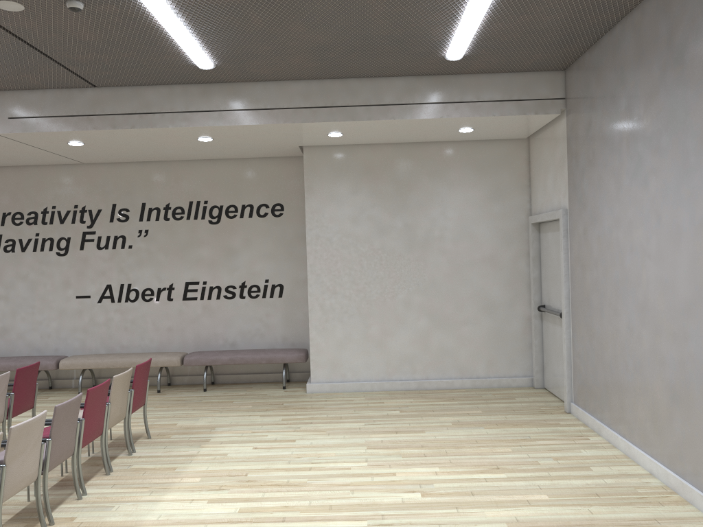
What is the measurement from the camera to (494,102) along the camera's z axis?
278 inches

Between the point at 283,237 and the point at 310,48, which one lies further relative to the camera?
the point at 283,237

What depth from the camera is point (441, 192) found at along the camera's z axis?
28.3 feet

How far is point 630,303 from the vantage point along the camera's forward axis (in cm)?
553

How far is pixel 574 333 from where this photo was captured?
23.0 feet

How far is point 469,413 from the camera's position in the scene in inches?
287

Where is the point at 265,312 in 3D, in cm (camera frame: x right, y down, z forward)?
(-135, 76, 953)

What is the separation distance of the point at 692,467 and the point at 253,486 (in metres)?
3.46

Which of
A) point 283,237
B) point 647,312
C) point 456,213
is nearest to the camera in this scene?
point 647,312

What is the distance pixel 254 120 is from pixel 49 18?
2481 millimetres

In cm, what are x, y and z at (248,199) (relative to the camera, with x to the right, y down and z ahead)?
(-160, -101, 951)

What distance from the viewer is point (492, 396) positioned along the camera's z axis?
812 centimetres

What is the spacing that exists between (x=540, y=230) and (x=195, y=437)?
5210mm

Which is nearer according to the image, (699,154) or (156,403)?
(699,154)

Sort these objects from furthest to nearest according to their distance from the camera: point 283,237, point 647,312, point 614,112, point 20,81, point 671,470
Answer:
point 283,237, point 20,81, point 614,112, point 647,312, point 671,470

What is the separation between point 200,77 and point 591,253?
4.70m

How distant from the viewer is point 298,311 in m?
9.53

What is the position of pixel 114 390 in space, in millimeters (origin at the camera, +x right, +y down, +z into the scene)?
(-2216, 1182, 5706)

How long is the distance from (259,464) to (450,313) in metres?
3.89

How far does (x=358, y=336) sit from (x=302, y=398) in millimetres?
1167

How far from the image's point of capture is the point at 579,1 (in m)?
5.09

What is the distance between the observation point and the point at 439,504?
4.70m
